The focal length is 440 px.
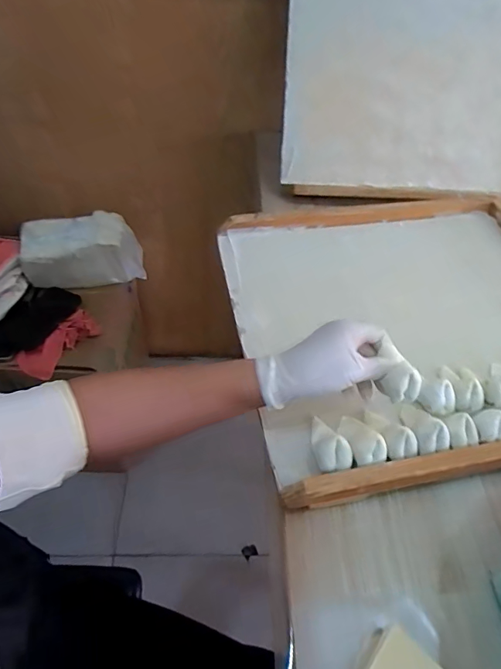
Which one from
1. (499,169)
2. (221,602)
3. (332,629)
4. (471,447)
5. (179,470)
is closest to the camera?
(332,629)

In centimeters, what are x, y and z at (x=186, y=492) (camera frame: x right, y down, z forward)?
(-16.9, 41.8, 116.9)

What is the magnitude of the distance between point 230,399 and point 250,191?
0.673 meters

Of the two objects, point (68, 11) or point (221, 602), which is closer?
point (68, 11)

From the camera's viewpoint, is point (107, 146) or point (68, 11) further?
point (107, 146)

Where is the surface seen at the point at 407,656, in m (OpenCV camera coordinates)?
(0.116, 0.238, 0.327)

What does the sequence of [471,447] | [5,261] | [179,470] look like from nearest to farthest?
[471,447] → [5,261] → [179,470]

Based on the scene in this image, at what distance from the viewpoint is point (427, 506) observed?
417 millimetres

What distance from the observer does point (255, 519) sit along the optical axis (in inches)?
44.20

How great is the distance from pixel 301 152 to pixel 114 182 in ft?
1.657

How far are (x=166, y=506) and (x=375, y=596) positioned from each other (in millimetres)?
869

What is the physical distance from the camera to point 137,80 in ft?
2.800

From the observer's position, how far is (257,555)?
1084 mm

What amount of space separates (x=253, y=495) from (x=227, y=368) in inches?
32.86

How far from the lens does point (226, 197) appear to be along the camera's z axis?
99.2 cm

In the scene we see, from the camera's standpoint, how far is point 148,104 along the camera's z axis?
890 millimetres

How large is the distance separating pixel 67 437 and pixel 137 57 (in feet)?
2.465

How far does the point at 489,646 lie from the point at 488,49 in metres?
0.780

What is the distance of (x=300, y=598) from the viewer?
1.241ft

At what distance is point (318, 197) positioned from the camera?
0.728m

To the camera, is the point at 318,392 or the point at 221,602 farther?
the point at 221,602

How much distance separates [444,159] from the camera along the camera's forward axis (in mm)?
739

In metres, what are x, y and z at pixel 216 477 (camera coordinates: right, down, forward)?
(-0.090, 0.382, 1.184)
